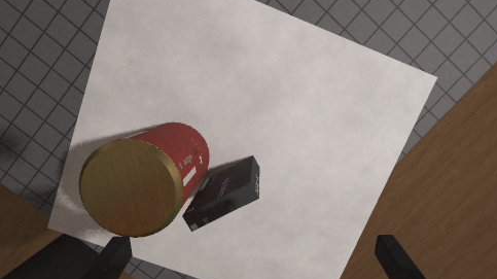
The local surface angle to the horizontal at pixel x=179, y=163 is 89 degrees.
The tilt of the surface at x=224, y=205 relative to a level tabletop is 0 degrees.
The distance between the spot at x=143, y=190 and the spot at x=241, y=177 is 8cm.
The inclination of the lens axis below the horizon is 79 degrees.
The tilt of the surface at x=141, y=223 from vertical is 90 degrees.
